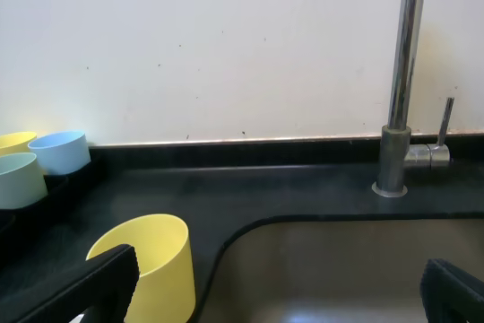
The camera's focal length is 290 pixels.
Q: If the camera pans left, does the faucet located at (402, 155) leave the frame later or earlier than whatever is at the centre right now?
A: earlier
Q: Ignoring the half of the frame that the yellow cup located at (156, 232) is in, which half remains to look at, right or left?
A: right
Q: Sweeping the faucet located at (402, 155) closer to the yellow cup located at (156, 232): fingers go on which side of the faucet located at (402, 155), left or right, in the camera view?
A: right
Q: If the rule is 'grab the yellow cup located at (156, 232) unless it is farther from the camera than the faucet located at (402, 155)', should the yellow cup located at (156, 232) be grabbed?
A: yes
